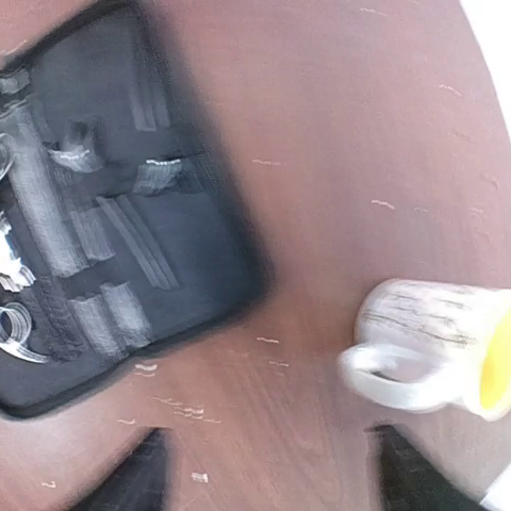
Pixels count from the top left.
the black case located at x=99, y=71 in-plane fingertip correction ... Left by 0.108m and up by 0.115m.
distance camera to the black case ... 0.191m.
